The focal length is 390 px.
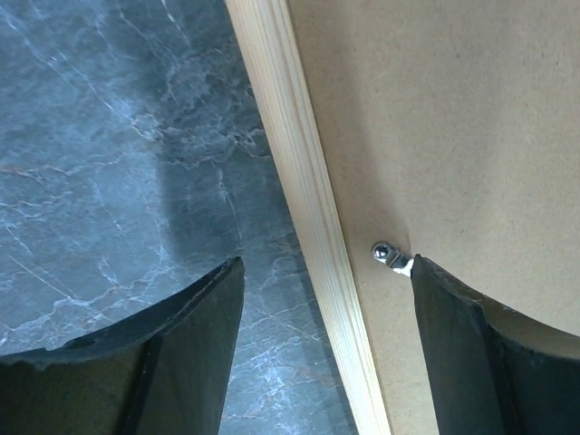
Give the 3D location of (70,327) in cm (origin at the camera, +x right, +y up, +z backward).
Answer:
(-8.6, -4.4, -16.5)

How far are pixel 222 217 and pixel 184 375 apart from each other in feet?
0.224

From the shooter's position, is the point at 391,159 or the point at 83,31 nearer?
the point at 83,31

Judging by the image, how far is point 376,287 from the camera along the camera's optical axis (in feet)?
0.558

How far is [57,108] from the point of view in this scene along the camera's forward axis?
12.8cm

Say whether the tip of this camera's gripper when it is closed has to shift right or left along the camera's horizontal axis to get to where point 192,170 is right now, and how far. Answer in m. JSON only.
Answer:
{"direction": "left", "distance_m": 0.048}

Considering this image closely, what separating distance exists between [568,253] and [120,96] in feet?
0.635

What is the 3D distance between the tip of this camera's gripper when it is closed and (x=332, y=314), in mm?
33

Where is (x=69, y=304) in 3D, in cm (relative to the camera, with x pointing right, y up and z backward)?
(-8.4, -3.3, -16.0)

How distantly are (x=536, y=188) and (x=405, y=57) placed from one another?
3.13 inches

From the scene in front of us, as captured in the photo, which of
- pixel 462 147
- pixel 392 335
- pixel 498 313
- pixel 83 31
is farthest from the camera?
pixel 392 335

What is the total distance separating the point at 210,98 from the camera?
0.131 metres

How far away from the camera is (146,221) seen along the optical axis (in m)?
0.148

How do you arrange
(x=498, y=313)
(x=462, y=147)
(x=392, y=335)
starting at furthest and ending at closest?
(x=392, y=335), (x=462, y=147), (x=498, y=313)

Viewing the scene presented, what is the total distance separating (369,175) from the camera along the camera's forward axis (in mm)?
146

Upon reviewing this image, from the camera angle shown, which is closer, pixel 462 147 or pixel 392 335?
pixel 462 147

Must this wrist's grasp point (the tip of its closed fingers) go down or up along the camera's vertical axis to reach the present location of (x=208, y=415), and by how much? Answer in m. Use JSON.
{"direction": "down", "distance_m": 0.035}

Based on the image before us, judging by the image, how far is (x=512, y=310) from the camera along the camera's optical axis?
0.090 m

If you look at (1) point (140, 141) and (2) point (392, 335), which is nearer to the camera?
(1) point (140, 141)

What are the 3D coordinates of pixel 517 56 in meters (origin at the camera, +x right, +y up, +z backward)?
(0.079, 0.057, -0.129)

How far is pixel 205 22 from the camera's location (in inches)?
4.75

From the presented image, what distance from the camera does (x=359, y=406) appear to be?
0.663ft

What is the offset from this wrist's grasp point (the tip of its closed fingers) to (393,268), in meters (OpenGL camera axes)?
(0.030, -0.003, -0.017)

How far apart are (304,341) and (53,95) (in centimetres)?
13.4

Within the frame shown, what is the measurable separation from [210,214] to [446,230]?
0.095 m

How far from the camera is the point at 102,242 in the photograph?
0.150 m

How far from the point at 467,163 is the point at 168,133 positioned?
10.9 cm
